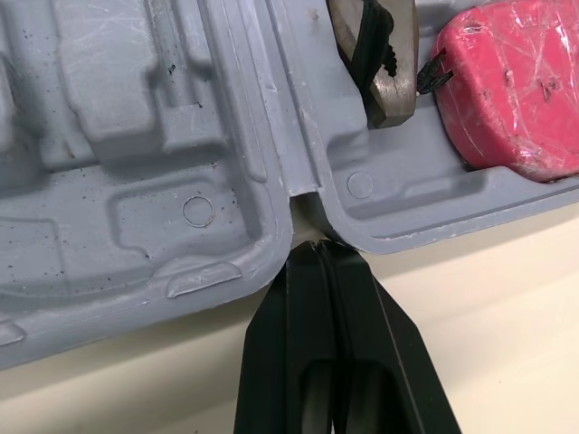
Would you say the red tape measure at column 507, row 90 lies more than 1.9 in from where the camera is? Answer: yes
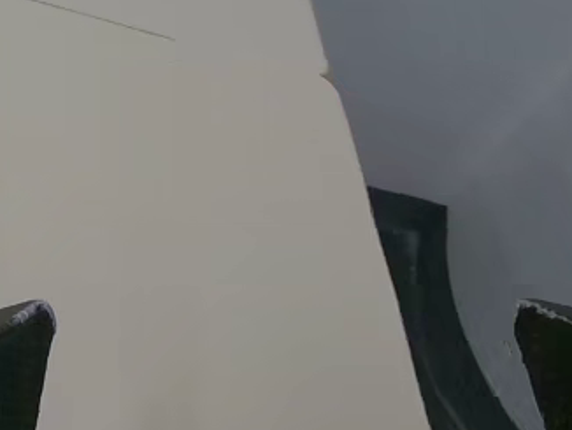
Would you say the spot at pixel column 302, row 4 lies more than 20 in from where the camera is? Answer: no
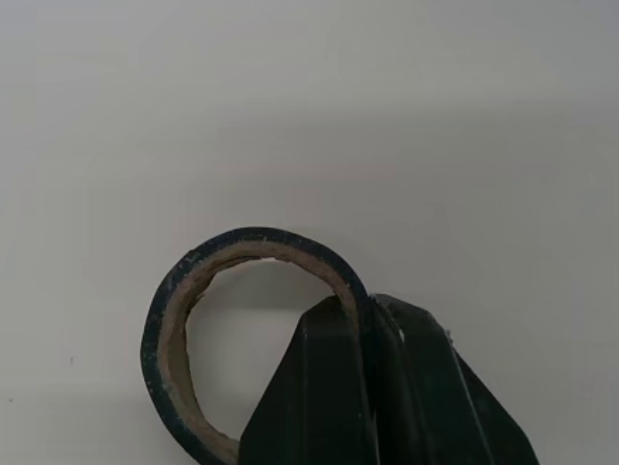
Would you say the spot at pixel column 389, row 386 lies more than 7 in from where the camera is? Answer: no
